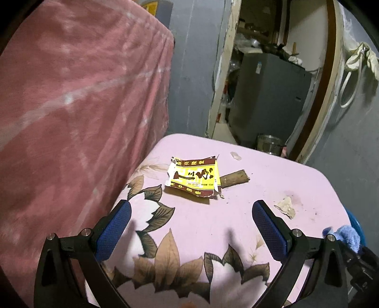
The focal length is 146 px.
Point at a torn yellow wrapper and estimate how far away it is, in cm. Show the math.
Position in the image: (193, 176)
Endpoints: (168, 178), (219, 176)
Size in pixels = √((219 - 168)² + (178 - 176)²) = 51 px
Actual size ≈ 6.5 cm
Depth = focal length × actual size / size in pixels = 146 × 6.5 / 51 = 18.6 cm
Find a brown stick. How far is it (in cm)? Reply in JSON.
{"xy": [234, 178], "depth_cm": 20.5}
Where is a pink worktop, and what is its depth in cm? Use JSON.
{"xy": [272, 180], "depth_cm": 22.9}
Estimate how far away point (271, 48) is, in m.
0.832
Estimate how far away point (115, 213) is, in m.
0.085
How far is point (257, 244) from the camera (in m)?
0.133
